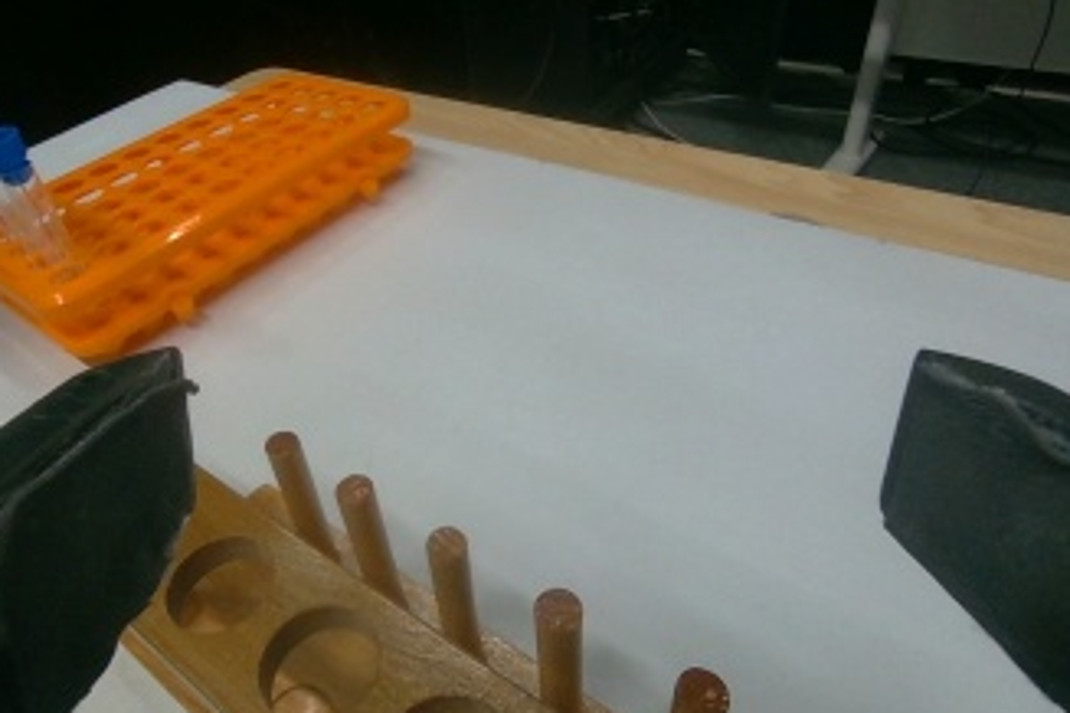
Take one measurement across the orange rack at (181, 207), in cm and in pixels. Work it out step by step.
True size ~ 23.6 cm
Opposite edges: (9, 304), (405, 116)
Size in pixels = sqrt((405 - 9)**2 + (304 - 116)**2) = 438 px
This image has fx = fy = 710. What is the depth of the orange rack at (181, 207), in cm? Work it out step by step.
Depth = focal length * true size / size in pixels = 710 * 23.6 / 438 = 38.3 cm
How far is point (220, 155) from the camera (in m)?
0.405
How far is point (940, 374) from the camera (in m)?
0.075
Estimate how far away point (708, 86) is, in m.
2.021
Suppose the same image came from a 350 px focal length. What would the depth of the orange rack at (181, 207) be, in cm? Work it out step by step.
Depth = focal length * true size / size in pixels = 350 * 23.6 / 438 = 18.9 cm
